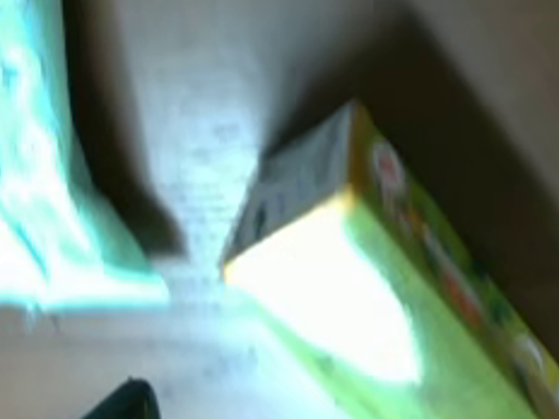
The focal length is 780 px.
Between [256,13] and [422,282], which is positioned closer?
[422,282]

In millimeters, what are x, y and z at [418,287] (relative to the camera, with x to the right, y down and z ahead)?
(32, 18, 179)

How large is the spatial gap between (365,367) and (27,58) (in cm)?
10.9

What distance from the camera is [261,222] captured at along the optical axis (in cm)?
18.9

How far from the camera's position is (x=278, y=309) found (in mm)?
185

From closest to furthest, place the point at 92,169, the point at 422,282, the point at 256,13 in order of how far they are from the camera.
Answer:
1. the point at 422,282
2. the point at 256,13
3. the point at 92,169

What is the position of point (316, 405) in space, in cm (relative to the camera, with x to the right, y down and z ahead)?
(1.4, 6.5, 26.8)

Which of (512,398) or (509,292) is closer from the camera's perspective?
(512,398)

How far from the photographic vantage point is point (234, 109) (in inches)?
8.70

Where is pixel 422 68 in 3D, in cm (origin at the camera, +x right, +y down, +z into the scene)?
(3.9, -3.8, 20.8)

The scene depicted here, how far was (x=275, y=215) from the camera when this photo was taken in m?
0.185

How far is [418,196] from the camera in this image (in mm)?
214

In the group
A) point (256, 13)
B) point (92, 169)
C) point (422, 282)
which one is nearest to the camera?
point (422, 282)

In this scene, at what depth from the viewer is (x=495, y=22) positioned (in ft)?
0.656

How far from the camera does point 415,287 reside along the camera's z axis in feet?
0.588

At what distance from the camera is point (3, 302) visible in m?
0.262

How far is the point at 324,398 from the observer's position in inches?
10.47

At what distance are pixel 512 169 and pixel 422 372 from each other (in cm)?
6.6

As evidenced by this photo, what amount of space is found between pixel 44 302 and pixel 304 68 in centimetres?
11.6

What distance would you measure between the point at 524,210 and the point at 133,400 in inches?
6.35

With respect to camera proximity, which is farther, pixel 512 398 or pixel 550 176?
pixel 550 176

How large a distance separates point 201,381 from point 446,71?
5.22 inches
